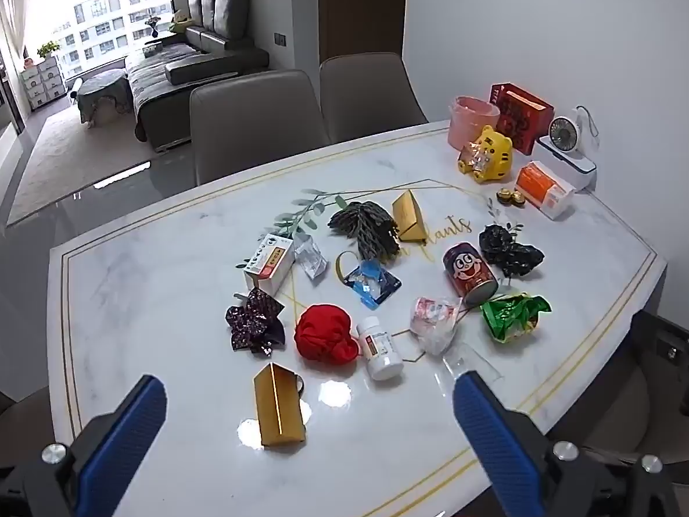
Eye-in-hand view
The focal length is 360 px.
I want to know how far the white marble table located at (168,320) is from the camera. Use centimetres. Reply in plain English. The camera is separated from the white marble table located at (168,320) by 53.1 cm.
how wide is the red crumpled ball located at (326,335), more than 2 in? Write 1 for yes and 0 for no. 1
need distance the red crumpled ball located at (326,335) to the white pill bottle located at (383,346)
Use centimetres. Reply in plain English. The distance of the red crumpled ball located at (326,335) from the white pill bottle located at (383,346) is about 7.4 cm.
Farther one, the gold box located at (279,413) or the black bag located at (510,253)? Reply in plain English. Given the gold box located at (279,413) and the black bag located at (510,253), the farther one from the lens is the black bag.
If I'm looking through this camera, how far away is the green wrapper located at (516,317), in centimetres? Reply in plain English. The estimated depth of the green wrapper located at (516,317) from the camera is 43.6 cm.
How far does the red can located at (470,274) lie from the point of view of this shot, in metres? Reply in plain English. In camera coordinates, the red can located at (470,274) has a depth of 0.500 m.
